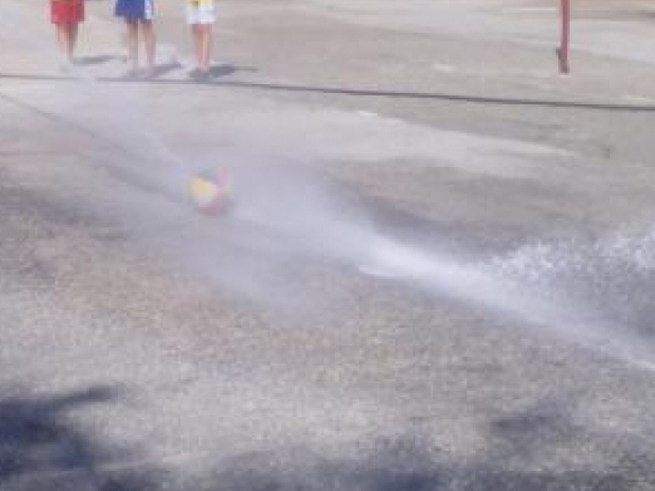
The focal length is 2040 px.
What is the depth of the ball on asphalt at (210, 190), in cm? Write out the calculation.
Edge pixels: (188, 192), (231, 192)
True span ≈ 24.3 cm
Span in pixels = 231 − 188 = 43 px
Depth = focal length × true span / span in pixels = 2040 × 24.3 / 43 = 1152.8 cm
